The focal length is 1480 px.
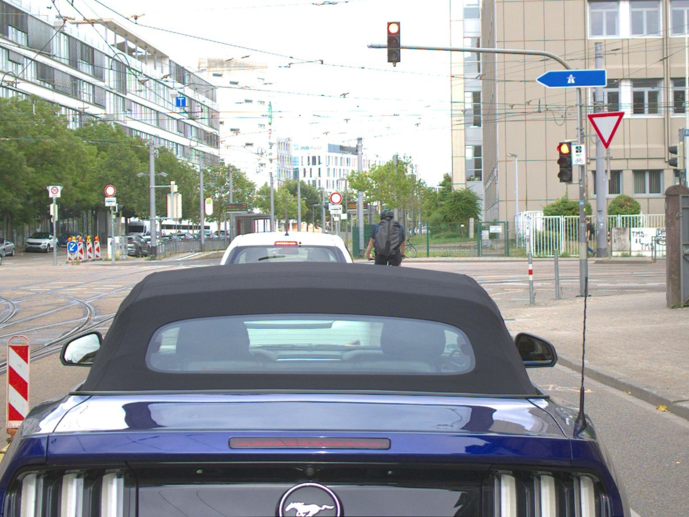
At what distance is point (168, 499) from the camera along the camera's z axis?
3.74m

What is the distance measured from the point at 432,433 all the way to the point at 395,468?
1.19ft

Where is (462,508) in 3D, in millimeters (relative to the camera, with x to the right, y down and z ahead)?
(294, 619, 3686)

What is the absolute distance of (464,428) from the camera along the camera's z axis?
4.01 metres

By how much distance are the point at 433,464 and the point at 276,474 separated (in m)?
0.39

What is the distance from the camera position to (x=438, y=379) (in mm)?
4723

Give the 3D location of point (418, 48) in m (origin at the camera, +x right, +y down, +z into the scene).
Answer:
(1.49, -4.18, 29.60)

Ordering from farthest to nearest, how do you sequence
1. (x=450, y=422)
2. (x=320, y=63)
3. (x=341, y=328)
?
(x=320, y=63) > (x=341, y=328) > (x=450, y=422)

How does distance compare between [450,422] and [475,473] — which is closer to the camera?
[475,473]

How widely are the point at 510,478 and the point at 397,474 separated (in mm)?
303

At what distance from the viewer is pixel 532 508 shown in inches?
147

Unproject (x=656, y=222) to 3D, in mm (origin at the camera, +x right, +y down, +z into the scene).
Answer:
(14625, -1651, 69195)

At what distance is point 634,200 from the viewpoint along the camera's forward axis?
73.8m

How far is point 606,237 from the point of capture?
2686 inches

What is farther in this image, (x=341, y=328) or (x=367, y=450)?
(x=341, y=328)

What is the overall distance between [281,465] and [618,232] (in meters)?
66.4

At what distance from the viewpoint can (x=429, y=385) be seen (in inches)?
182

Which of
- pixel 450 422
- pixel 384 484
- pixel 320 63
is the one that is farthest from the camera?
pixel 320 63

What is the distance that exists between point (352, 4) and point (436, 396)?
23.6 m

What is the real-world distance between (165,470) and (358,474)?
48 centimetres

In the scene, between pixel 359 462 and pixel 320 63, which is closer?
pixel 359 462

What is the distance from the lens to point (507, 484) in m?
3.70

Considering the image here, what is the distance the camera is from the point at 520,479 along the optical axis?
143 inches
